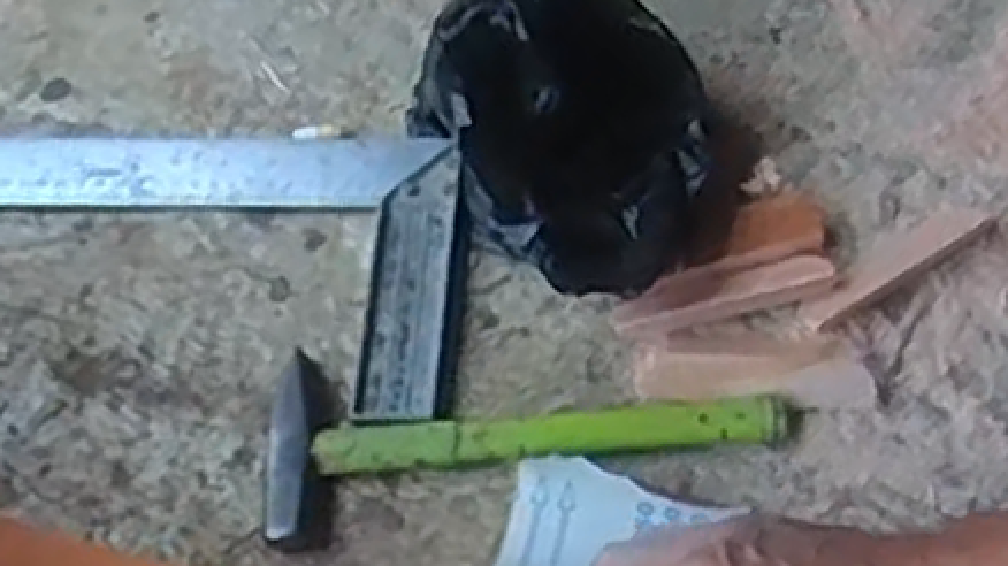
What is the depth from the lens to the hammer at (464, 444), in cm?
64.3
